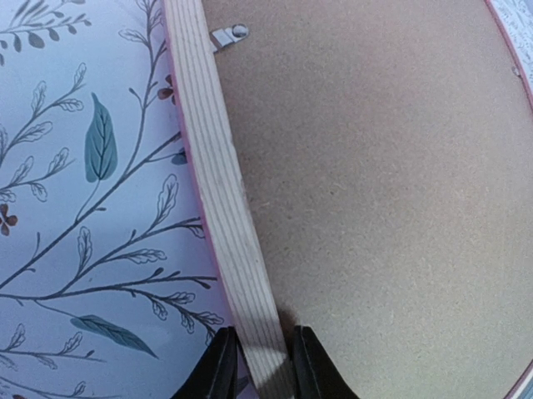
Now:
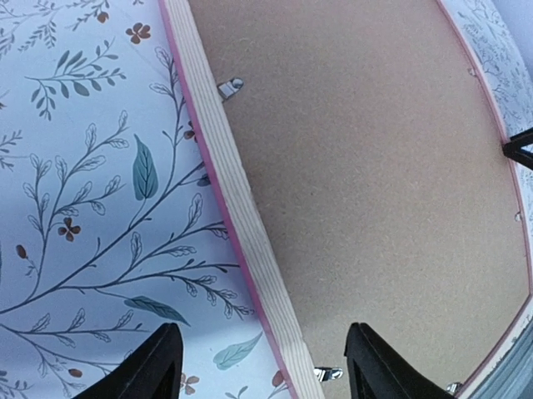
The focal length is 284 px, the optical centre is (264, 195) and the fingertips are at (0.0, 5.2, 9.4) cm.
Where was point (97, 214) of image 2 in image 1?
[38, 200]
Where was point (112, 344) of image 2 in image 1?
[58, 372]
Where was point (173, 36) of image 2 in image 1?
out of view
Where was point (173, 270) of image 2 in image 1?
[134, 283]
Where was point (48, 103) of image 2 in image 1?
out of view
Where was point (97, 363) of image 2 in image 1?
[43, 392]
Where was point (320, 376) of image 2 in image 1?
out of view
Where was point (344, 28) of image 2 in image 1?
out of view
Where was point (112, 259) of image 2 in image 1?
[54, 263]
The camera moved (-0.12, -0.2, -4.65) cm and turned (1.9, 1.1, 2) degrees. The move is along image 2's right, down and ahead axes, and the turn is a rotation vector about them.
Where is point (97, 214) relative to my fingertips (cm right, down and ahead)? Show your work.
Same point in image 1: (38, 200)
Lens distortion: too large to triangulate
Depth by eye ≈ 12.8 cm
Right of the camera ≈ -8.5 cm
Down from the camera ≈ 0.9 cm
From the fingertips = (right, down, depth) − fingertips = (-8.5, 0.9, 12.8) − (0.0, 5.2, 9.4) = (-8.5, -4.3, 3.4) cm
Would the fingertips close on that exact spot? no
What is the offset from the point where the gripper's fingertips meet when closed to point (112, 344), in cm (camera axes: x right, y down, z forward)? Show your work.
Same point in image 1: (58, 372)
Lens distortion: too large to triangulate
Depth by eye ≈ 11.9 cm
Right of the camera ≈ -7.9 cm
Down from the camera ≈ 7.7 cm
From the fingertips = (right, down, depth) − fingertips = (-7.9, 7.7, 11.9) − (0.0, 5.2, 9.4) = (-7.9, 2.5, 2.5) cm
Would the fingertips close on that exact spot? no
